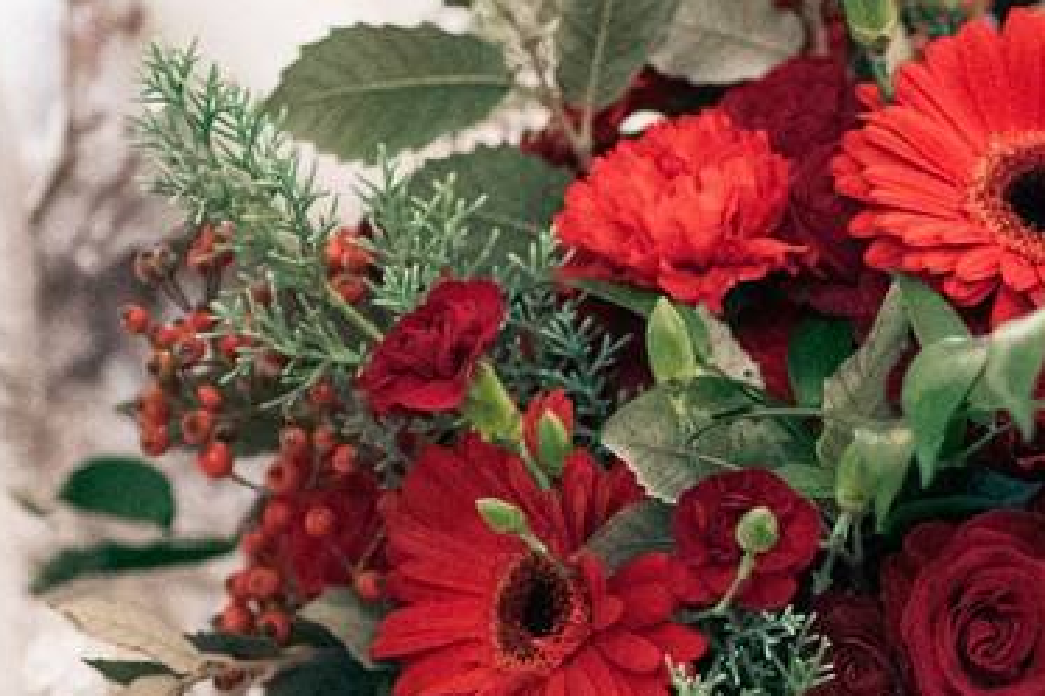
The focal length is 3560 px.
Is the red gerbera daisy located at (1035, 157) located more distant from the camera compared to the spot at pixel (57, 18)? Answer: no
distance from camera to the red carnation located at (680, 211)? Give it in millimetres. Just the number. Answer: 788
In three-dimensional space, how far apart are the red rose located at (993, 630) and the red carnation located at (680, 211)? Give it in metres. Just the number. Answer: 0.116
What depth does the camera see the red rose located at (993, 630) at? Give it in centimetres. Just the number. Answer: 77.6
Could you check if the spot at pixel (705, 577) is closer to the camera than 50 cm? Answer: no
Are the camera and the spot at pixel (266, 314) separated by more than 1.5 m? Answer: no
